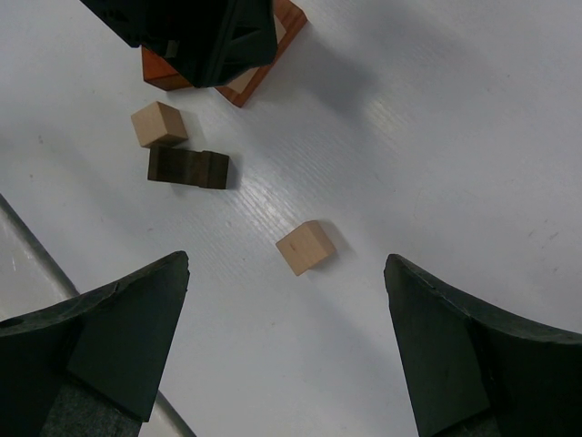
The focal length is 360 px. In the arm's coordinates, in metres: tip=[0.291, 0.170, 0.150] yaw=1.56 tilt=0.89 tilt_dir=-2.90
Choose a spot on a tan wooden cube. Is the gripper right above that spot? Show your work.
Tan wooden cube: at (306, 246)
Spot straight below the gripper: (346, 236)
Gap right in the image ≈ -0.025 m
Gap up in the image ≈ -0.005 m
Image right, in the arm's axes = (cos(yaw), sin(yaw)) = (cos(1.56), sin(1.56)) = (0.011, 1.000)
Image up, in the arm's axes = (-sin(yaw), cos(yaw)) = (-1.000, 0.011)
Move = gap right × image right + gap up × image up = -0.025 × (0.011, 1.000) + (-0.005) × (-1.000, 0.011) = (0.005, -0.025) m
Goal = tip + move = (0.291, 0.170) + (0.005, -0.025) = (0.296, 0.145) m
Length of the move = √(0.005² + (-0.025)²) = 0.025 m
Lined up (within 0.02 m)? 0.025 ≥ 0.02, so no
